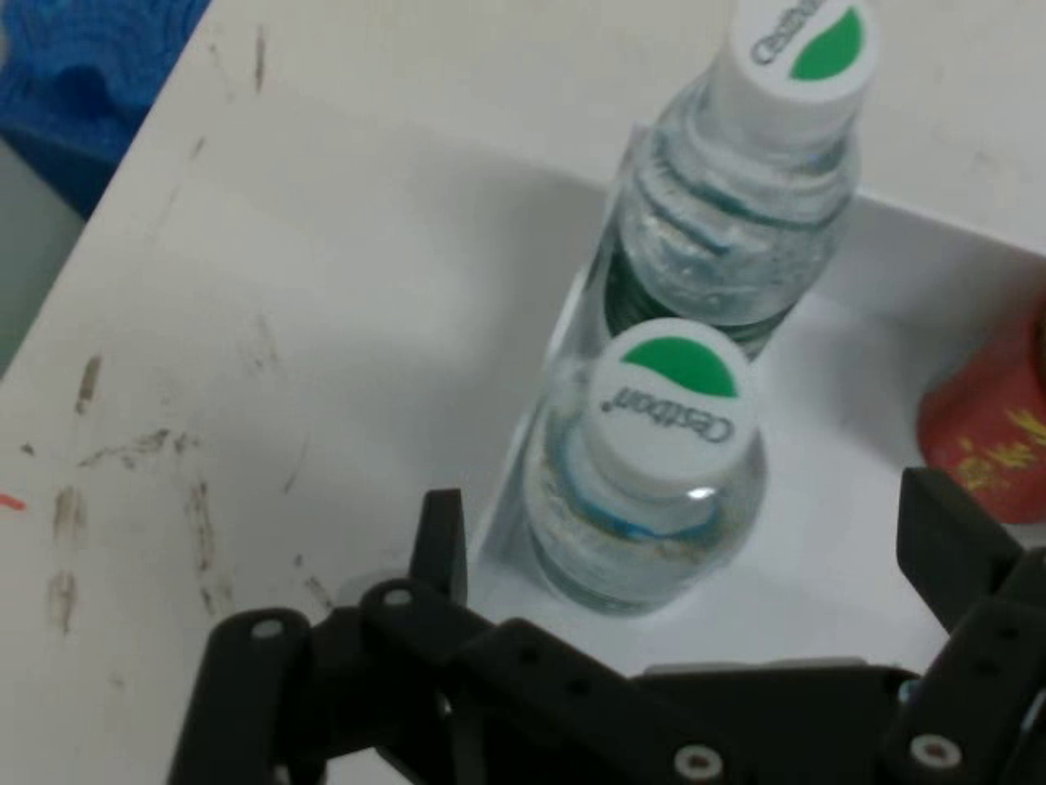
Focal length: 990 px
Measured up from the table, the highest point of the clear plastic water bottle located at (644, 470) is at 19 cm.
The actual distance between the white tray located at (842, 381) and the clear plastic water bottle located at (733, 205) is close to 16 cm.
